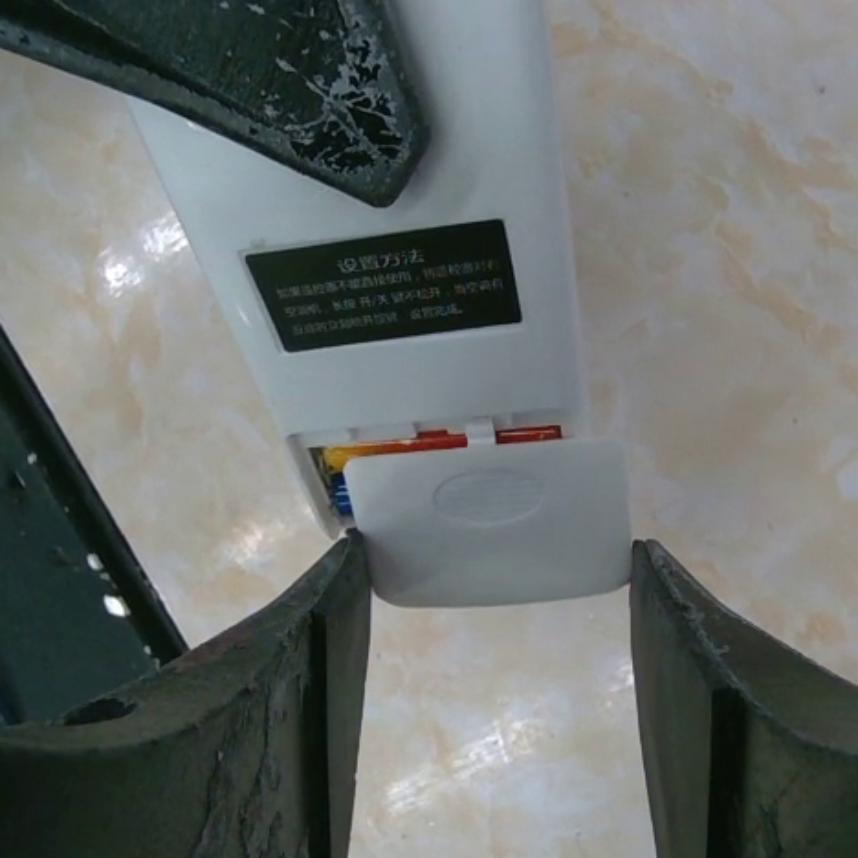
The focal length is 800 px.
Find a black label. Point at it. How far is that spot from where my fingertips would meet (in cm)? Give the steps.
Where the fingertips would meet: pixel (505, 555), depth: about 14.9 cm
Black label: pixel (420, 283), depth: about 11.2 cm
Ahead = object depth - fingertip depth = 11.2 - 14.9 = -3.7 cm
Right of the fingertips: about -1.1 cm
Down from the fingertips: about -4.3 cm
Total distance = sqrt(ahead^2 + right^2 + down^2) = sqrt((-3.7)^2 + (-1.1)^2 + (-4.3)^2) = 5.8 cm
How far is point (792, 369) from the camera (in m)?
0.279
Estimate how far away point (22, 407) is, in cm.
29.8
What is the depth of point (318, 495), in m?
0.142
